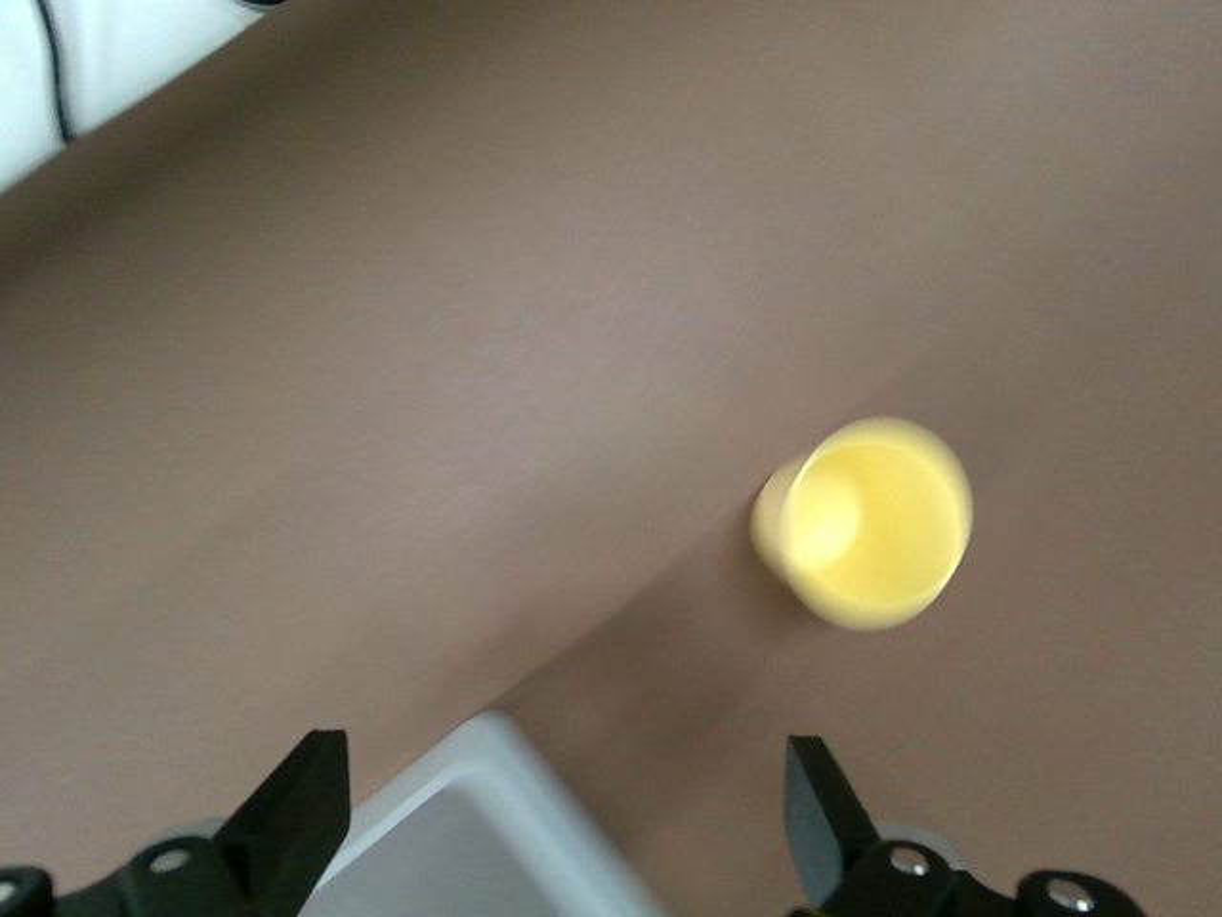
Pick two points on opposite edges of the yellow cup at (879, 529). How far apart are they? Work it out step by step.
Real size ≈ 8.7 cm
Edge pixels: (810, 455), (939, 592)
Size in the image = sqrt((939 - 810)^2 + (592 - 455)^2) = 188 px
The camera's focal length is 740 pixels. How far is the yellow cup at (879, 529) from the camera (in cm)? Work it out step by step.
Distance = focal length * real size / size in the image = 740 * 8.7 / 188 = 34.2 cm
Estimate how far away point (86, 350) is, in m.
0.353
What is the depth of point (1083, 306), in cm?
39.4
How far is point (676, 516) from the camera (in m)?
0.377
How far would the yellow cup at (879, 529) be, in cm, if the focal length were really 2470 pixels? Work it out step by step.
Distance = focal length * real size / size in the image = 2470 * 8.7 / 188 = 114.3 cm
